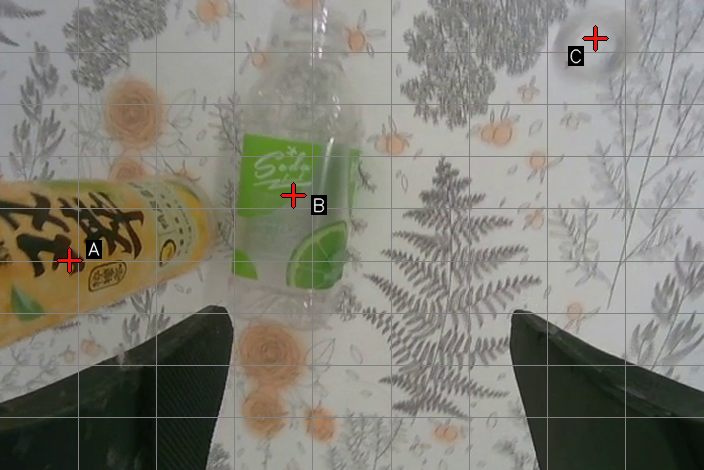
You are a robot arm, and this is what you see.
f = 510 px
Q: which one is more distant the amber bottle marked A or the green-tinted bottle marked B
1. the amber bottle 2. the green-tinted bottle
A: 2.
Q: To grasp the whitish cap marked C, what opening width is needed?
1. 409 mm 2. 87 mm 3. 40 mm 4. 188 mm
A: 3.
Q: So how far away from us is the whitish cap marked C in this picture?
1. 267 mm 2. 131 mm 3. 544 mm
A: 1.
